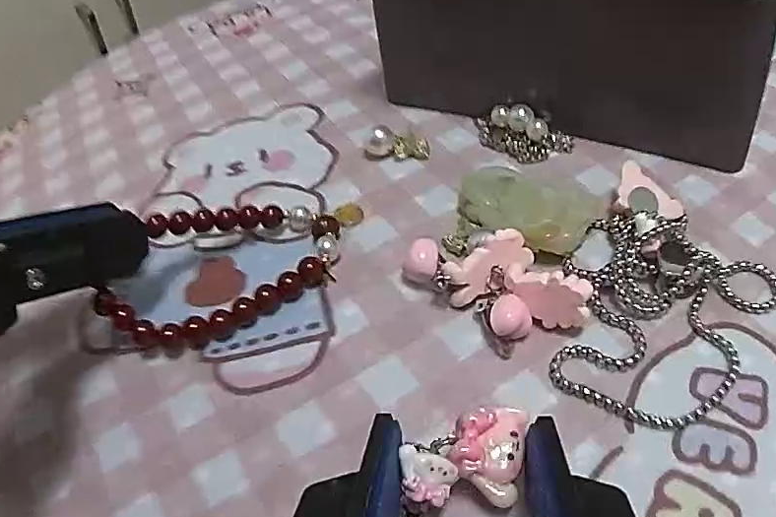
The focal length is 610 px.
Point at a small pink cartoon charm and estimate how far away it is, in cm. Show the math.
Position in the image: (486, 452)
Edge pixels: (481, 494), (491, 408)
Span in pixels = √((491 - 481)² + (494 - 408)²) = 87 px
Actual span ≈ 1.9 cm
Depth = focal length · actual span / span in pixels = 610 · 1.9 / 87 = 13.3 cm
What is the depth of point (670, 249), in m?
0.17
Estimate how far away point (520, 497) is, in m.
0.13
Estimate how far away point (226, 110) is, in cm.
24.5
